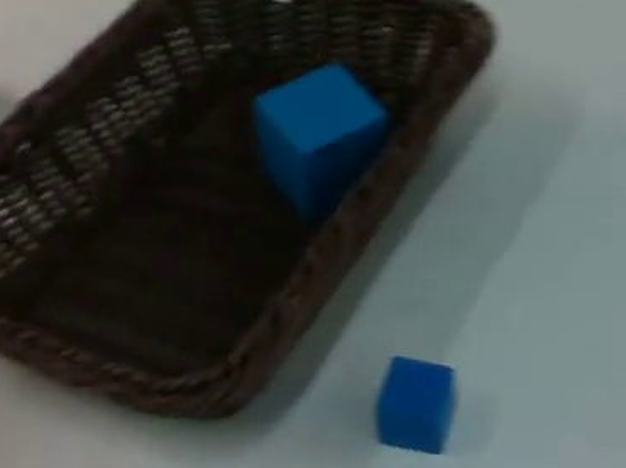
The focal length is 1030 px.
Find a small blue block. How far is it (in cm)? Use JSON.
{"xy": [417, 397], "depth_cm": 44.1}
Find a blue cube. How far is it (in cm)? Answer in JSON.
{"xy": [318, 122], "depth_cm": 51.1}
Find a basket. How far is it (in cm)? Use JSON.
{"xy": [112, 244], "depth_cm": 53.6}
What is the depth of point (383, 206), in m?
0.49
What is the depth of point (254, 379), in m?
0.42
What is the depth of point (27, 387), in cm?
49.0
